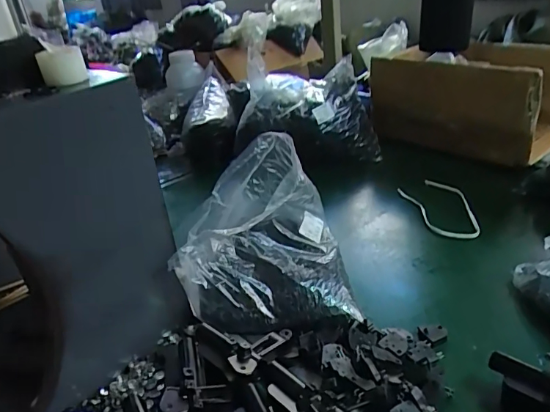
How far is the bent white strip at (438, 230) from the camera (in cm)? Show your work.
Opposite edges: (425, 179), (476, 238)
Real size ≈ 12.2 cm
Apparent size = √((476 − 425)² + (238 − 179)²) = 78 px
Focal length ≈ 450 px
Depth = focal length × real size / apparent size = 450 × 12.2 / 78 = 70.4 cm
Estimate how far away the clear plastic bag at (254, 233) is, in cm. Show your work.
Opposite edges: (262, 133), (331, 318)
Real size ≈ 22.0 cm
Apparent size = √((331 − 262)² + (318 − 133)²) = 197 px
Depth = focal length × real size / apparent size = 450 × 22.0 / 197 = 50.3 cm
